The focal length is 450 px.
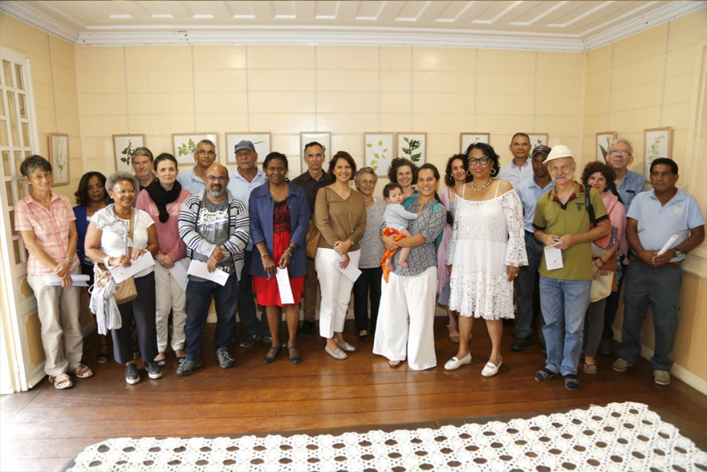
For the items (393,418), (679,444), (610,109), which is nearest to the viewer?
(679,444)

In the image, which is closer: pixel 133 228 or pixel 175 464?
pixel 175 464

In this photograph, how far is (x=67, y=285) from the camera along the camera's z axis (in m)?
3.57

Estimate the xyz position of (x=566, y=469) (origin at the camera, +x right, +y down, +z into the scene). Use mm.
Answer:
(1033, 1132, 2186)

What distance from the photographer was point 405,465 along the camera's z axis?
2.23 m

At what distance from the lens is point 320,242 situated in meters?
3.93

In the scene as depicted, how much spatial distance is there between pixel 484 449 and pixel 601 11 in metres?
4.09

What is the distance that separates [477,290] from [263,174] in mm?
2288

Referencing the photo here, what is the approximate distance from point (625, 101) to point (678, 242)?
1860 millimetres

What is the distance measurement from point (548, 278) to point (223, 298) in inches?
105

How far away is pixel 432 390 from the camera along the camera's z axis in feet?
11.4

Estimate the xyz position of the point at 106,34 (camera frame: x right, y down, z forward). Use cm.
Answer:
(-259, -212, 473)

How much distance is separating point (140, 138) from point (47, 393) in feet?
8.88

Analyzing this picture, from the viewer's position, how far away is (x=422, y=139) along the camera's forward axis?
516 centimetres

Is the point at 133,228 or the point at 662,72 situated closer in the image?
the point at 133,228

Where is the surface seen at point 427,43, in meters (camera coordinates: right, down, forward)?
(0.82, -2.14, 5.01)

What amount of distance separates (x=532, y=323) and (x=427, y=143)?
2321 millimetres

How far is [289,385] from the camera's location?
3.54 metres

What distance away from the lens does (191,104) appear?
4945 millimetres

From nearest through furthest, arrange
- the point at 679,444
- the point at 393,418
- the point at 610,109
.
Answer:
the point at 679,444, the point at 393,418, the point at 610,109

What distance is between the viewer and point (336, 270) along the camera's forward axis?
388 cm

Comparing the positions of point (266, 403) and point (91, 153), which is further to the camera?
point (91, 153)

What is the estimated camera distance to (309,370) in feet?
12.4
